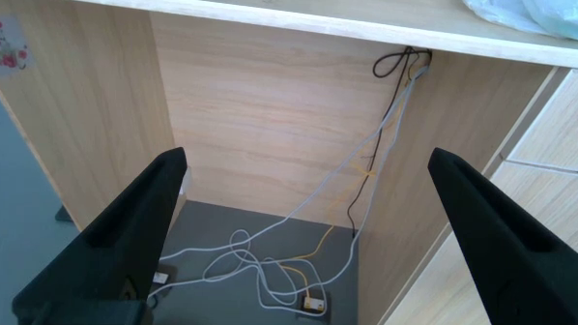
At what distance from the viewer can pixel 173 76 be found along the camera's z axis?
3.358 ft

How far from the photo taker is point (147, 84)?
37.97 inches

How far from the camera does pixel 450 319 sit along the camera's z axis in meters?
0.763

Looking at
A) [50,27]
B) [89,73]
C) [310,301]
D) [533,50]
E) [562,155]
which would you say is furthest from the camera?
[310,301]

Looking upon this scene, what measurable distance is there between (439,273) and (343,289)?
580 millimetres

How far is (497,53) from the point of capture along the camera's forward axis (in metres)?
0.357

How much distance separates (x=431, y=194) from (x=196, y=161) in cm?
88.2

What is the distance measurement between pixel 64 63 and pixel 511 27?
0.784m

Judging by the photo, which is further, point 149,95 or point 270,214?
point 270,214

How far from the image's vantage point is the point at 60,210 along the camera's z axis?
1.385 m

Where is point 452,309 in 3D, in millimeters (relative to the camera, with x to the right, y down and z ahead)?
(378, 337, 730)

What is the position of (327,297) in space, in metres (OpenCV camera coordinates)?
(0.140, 0.486, 1.144)

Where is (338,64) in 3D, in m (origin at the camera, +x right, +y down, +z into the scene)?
(0.142, -0.276, 0.911)

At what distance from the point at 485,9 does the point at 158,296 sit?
47.56 inches

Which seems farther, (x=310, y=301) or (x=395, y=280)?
(x=310, y=301)

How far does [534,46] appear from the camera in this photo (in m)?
0.349

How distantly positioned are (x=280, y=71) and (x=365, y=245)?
2.214 feet

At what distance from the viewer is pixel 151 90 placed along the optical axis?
987 millimetres

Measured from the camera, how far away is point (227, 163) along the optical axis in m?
1.234

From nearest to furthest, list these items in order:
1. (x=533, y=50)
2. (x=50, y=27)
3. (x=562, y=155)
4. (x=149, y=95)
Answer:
(x=533, y=50), (x=562, y=155), (x=50, y=27), (x=149, y=95)

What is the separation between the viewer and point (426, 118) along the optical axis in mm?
765

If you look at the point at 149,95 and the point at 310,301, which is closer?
the point at 149,95

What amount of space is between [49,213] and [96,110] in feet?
2.925
